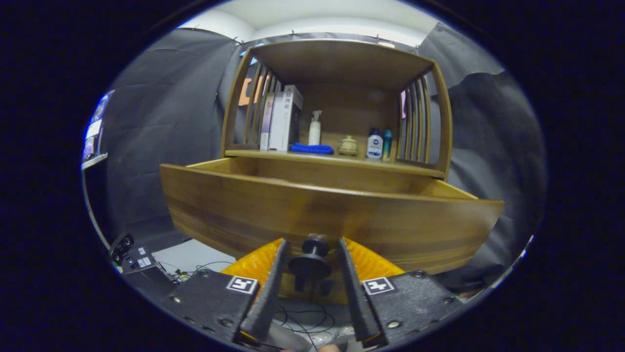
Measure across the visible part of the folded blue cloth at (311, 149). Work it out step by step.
Actual span ≈ 14.3 cm
Opposite edges: (290, 147), (333, 151)
Span in the image = √((333 - 290)² + (151 - 147)²) = 43 px
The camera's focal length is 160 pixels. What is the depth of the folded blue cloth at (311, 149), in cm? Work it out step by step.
Distance = focal length · actual span / span in the image = 160 · 14.3 / 43 = 53.2 cm
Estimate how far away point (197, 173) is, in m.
0.147
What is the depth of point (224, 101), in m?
0.884
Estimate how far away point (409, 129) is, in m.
0.482
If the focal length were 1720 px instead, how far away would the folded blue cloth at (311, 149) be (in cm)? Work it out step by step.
Distance = focal length · actual span / span in the image = 1720 · 14.3 / 43 = 572.0 cm
